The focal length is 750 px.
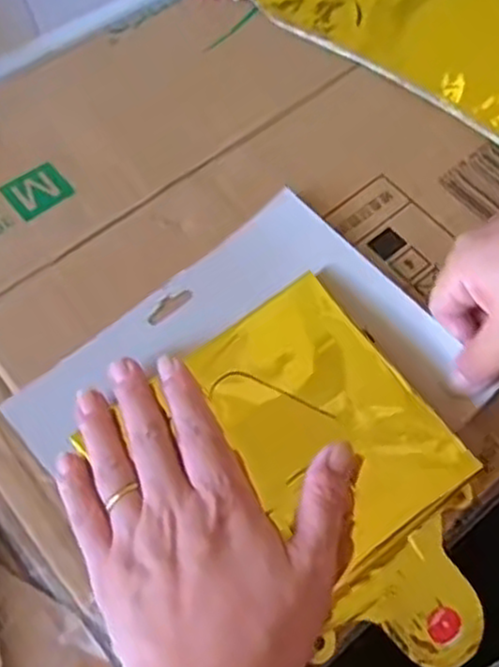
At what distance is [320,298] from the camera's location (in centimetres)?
39.3

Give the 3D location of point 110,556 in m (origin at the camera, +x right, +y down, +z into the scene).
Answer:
(-0.058, 0.093, 0.335)

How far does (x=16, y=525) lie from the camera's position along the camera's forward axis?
0.37 meters

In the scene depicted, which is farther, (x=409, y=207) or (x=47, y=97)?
(x=47, y=97)

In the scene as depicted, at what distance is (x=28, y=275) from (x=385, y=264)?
0.20 metres

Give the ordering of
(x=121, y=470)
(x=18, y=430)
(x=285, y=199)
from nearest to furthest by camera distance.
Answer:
(x=121, y=470), (x=18, y=430), (x=285, y=199)

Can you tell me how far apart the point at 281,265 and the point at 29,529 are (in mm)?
178

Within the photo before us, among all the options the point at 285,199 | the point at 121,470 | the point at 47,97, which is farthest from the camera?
the point at 47,97

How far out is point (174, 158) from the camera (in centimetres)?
45.2

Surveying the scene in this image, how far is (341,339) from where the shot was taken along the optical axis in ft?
1.25

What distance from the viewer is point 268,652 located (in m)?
0.29

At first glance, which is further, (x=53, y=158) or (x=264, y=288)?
(x=53, y=158)

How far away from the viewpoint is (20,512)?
1.214ft

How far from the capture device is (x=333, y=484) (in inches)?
13.18

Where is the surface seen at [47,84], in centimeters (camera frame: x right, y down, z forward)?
(-13.1, -16.3, 49.3)

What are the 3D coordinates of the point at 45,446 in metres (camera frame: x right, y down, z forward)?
(-0.098, 0.054, 0.382)

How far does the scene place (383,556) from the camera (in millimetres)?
348

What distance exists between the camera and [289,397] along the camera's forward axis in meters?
0.37

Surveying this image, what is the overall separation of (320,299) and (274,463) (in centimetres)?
8.8

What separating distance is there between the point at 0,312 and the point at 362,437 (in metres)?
0.20

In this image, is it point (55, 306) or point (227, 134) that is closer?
point (55, 306)

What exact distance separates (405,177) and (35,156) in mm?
226

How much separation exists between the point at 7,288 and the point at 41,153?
9.6cm
